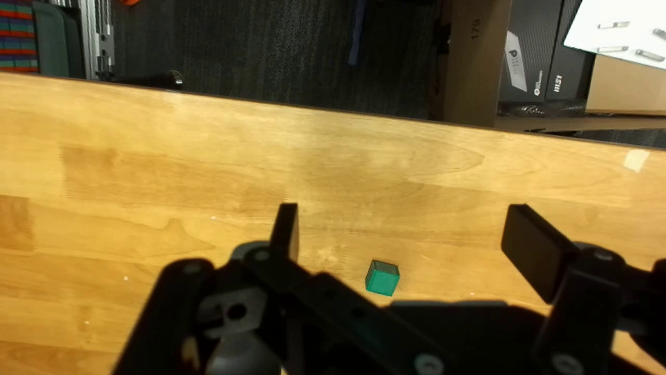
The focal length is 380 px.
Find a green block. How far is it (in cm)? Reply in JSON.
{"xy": [382, 276], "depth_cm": 47.7}
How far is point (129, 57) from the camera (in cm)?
115.6
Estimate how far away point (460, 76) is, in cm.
89.3
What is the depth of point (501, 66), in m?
0.74
